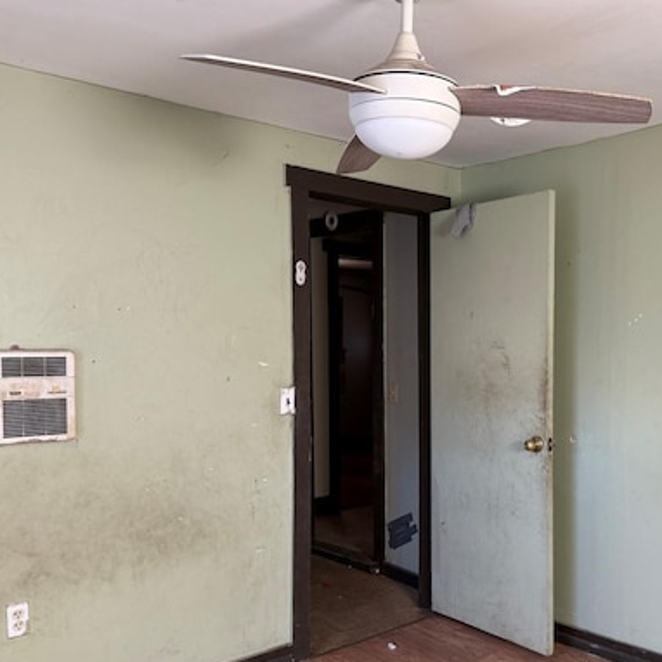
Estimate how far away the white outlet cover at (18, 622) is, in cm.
238.7
